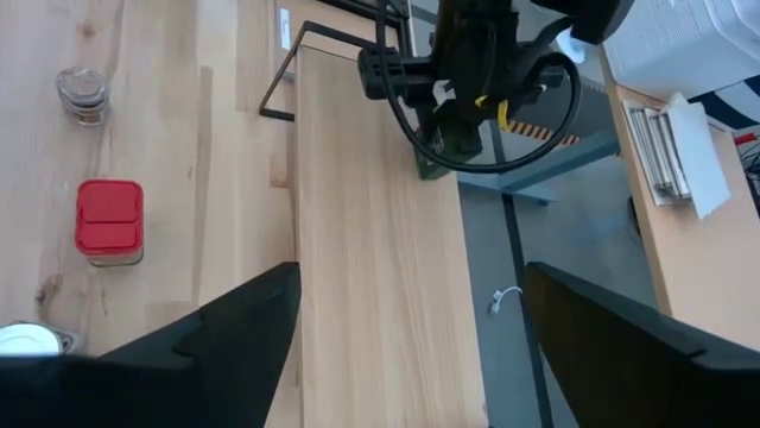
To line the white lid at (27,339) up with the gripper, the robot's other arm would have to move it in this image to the right.
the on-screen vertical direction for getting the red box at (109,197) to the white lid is down
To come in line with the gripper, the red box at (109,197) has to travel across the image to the right.
